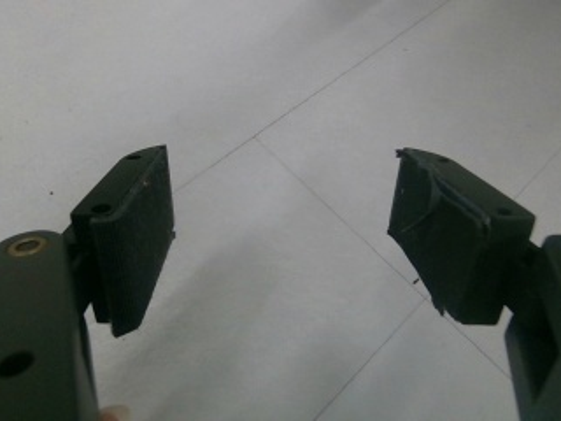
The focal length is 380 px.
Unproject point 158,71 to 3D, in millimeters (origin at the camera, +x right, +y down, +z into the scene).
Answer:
(-58, -66, 177)

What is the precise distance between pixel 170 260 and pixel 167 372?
0.126ft

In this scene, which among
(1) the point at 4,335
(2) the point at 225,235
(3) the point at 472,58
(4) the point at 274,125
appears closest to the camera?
(1) the point at 4,335

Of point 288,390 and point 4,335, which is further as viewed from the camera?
point 288,390

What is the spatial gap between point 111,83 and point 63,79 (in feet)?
0.072

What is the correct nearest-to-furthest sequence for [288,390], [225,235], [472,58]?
[288,390] → [225,235] → [472,58]

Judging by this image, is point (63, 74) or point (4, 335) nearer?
point (4, 335)

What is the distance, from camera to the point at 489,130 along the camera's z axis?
174mm

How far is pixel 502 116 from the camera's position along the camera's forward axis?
0.178 metres

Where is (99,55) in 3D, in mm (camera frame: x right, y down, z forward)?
(-88, -75, 178)

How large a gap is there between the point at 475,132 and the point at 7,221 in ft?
0.646

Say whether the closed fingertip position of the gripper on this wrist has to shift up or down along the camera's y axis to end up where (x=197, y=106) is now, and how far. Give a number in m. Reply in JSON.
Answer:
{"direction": "up", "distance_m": 0.042}

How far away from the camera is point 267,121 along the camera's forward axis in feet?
0.555

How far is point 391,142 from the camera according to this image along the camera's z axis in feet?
0.554

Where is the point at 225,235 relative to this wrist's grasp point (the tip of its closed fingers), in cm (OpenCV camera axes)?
(-1.9, 1.4, 3.7)

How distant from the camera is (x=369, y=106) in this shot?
177 mm

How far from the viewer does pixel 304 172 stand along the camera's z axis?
16.0cm

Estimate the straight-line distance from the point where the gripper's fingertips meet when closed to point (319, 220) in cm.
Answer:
4.7

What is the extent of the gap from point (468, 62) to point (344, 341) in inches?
5.85

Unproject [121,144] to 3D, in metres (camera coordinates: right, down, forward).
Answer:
(-0.067, -0.028, 0.157)

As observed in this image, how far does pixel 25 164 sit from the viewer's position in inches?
5.87

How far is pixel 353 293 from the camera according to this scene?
0.458ft

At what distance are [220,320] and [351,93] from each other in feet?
0.386

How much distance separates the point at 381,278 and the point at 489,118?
94mm

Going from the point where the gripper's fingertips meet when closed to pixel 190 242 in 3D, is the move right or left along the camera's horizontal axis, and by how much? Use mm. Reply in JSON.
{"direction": "left", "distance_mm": 32}

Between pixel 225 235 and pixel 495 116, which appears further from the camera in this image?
pixel 495 116

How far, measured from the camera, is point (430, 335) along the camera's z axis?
0.136 m
